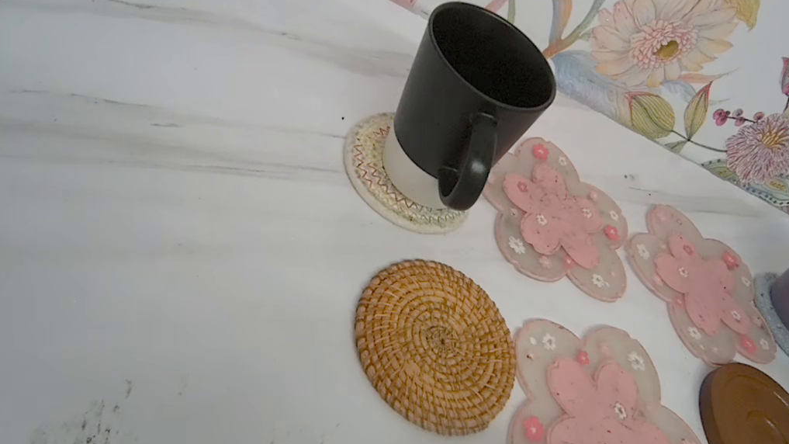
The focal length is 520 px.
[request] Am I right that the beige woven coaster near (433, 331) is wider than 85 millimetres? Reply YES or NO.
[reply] YES
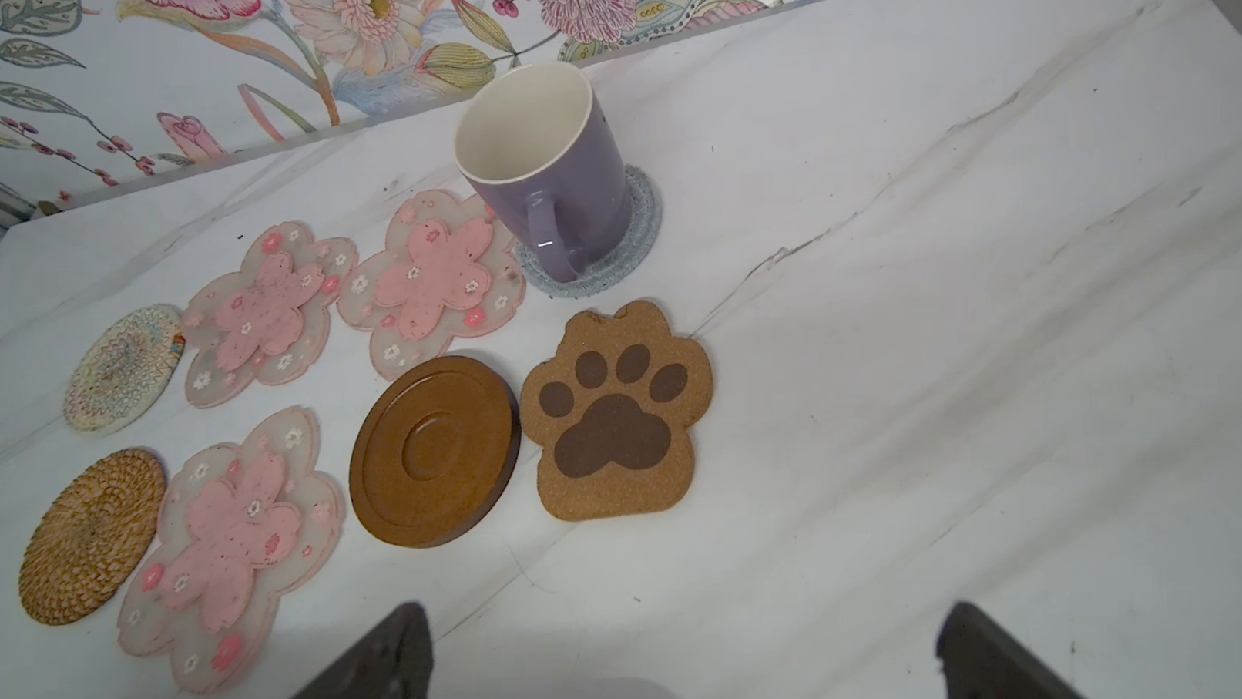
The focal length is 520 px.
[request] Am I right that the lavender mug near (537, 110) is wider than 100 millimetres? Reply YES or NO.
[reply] NO
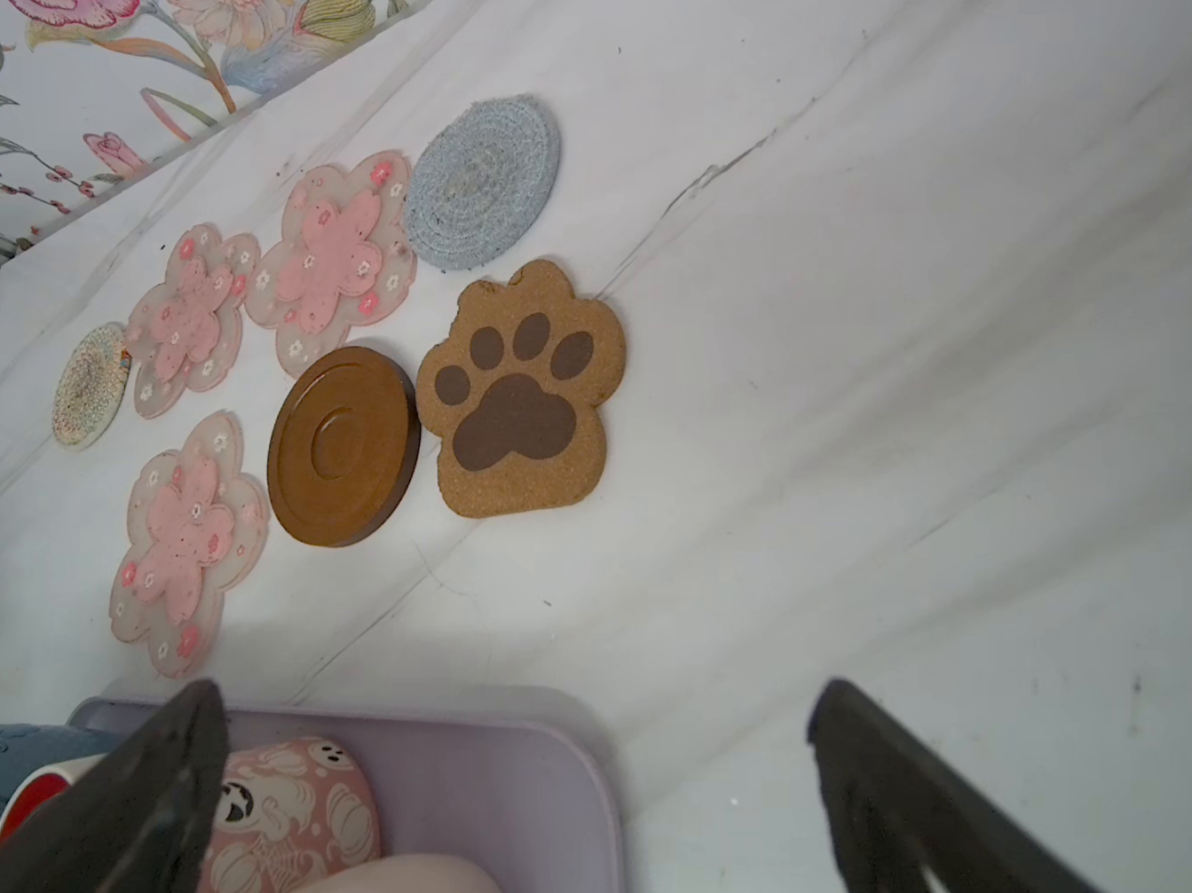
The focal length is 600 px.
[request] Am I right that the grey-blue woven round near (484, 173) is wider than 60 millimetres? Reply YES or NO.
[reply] YES
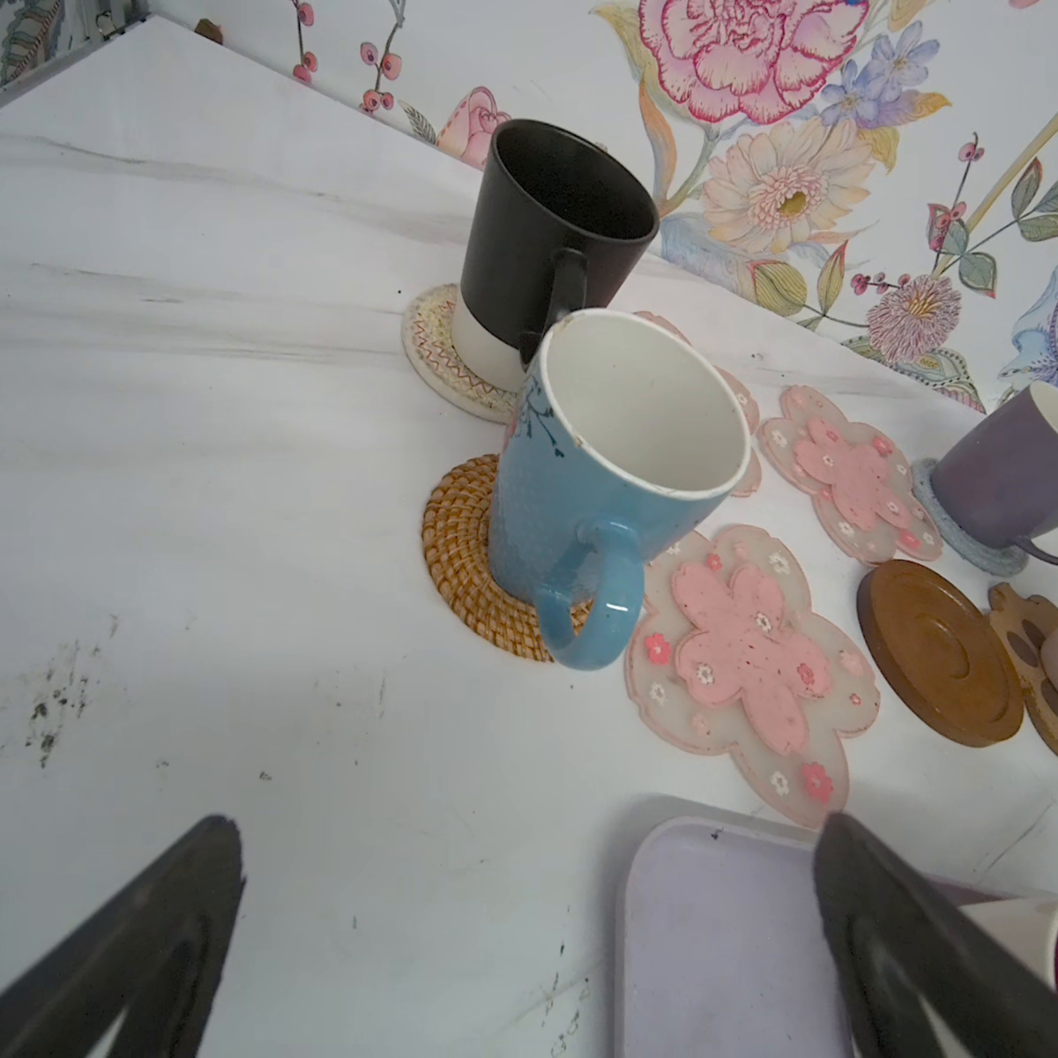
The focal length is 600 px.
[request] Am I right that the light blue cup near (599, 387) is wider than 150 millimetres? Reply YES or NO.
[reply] NO
